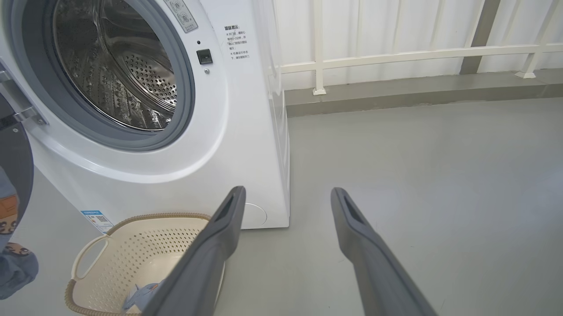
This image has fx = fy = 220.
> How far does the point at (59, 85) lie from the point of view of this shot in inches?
15.9 inches
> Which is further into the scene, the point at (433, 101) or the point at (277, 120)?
the point at (433, 101)
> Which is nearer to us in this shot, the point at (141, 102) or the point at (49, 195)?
the point at (141, 102)
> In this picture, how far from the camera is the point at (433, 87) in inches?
41.5 inches
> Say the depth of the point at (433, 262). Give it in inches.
17.9 inches
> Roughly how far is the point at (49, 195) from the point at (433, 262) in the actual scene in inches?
52.5 inches
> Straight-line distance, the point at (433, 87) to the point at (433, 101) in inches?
2.6 inches
